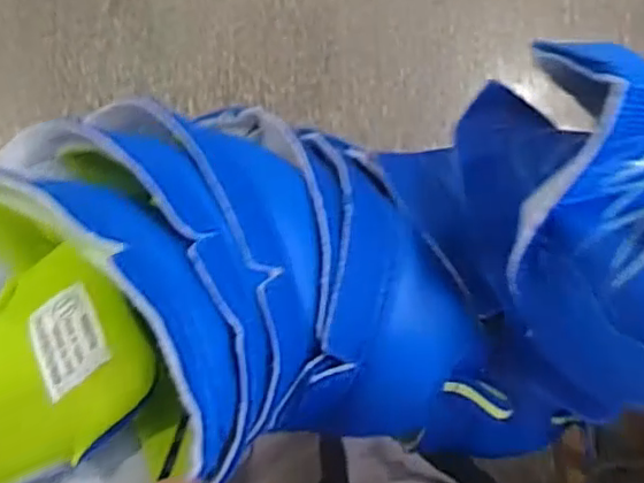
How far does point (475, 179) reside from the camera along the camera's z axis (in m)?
0.27

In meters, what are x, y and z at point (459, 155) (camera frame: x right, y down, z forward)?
(0.052, -0.034, 0.268)

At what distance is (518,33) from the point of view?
146.1 centimetres

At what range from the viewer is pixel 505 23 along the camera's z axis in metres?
1.47

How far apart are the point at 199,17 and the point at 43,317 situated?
130.5 centimetres

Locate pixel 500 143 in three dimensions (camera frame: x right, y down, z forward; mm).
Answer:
(67, -38, 262)

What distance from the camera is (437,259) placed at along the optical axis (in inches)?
10.94

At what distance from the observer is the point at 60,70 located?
55.86 inches

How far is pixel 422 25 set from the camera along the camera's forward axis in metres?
1.46

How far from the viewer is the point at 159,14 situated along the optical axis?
143.4 centimetres

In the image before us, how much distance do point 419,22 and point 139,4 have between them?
60.2 centimetres

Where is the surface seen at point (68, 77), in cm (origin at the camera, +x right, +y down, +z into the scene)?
(-53.3, -34.7, 142.2)

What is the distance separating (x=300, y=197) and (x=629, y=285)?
4.77 inches

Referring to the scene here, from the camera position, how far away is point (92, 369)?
0.774 ft

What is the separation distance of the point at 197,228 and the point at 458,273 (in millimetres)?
104

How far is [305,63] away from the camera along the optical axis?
4.737 ft
